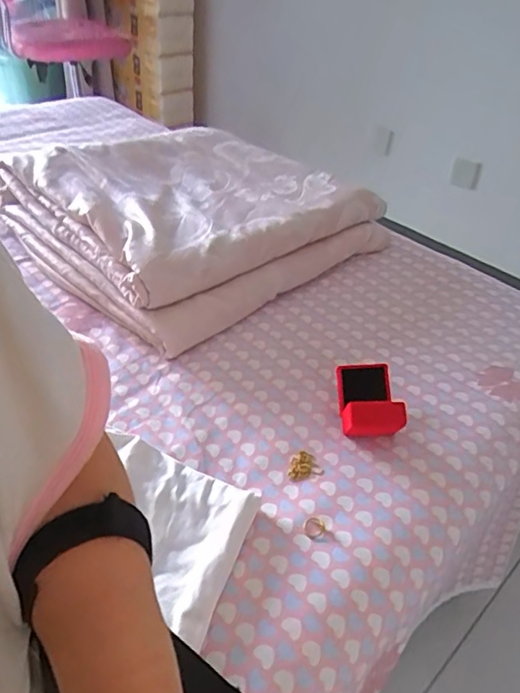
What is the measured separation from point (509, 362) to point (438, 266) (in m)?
0.23

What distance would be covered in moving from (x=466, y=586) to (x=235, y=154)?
0.85 m

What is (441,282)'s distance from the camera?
869mm

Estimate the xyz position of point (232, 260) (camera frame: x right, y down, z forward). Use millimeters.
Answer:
(-39, -120, 744)

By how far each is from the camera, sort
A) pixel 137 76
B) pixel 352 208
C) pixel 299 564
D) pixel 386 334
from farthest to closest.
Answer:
pixel 137 76, pixel 352 208, pixel 386 334, pixel 299 564

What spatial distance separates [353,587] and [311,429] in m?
0.19

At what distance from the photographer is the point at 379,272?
897 mm

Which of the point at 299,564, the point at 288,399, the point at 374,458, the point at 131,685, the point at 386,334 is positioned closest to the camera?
the point at 131,685

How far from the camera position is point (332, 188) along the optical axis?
896mm

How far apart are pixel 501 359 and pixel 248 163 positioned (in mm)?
554

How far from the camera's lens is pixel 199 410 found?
642 millimetres

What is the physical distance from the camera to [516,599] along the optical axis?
1.07 metres

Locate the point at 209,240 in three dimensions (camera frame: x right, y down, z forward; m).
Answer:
(-0.072, -0.150, 0.754)

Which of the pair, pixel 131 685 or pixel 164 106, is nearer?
pixel 131 685

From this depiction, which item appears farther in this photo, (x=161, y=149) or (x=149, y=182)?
(x=161, y=149)

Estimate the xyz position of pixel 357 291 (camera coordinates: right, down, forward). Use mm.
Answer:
(154, -88, 848)

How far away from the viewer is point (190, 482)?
0.55m

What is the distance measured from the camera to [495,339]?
2.499 ft

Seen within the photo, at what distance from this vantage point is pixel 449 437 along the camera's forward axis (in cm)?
61.6

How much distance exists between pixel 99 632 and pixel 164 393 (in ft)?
1.44

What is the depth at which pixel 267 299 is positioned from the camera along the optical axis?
2.655 feet

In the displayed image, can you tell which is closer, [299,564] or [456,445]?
[299,564]

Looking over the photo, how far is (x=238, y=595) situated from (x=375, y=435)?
227 mm
